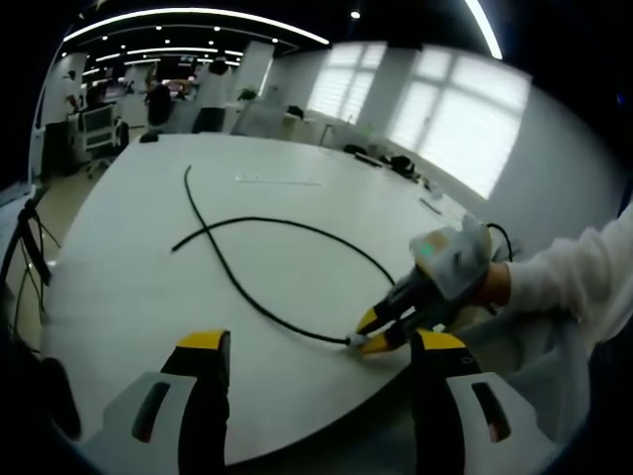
Question: The gland near (352, 340) closer than 0.6 metres to the lens? True or false?
Answer: true

Question: So how far is the gland near (352, 340) from the surface at (494, 218) in meters?
Answer: 2.4 metres

Question: Compared to the surface at (417, 353), how much farther from the lens is the surface at (198, 90) in meters?
Answer: 1.6 metres

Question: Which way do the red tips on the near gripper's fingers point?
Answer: The tips on the near gripper's fingers are yellow, not red, and they point away from the camera.

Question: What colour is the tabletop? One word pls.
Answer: White

Question: Depth to the surface at (462, 92), please. I need it in meters.
Answer: 1.6 metres

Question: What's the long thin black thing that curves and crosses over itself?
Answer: A black cable

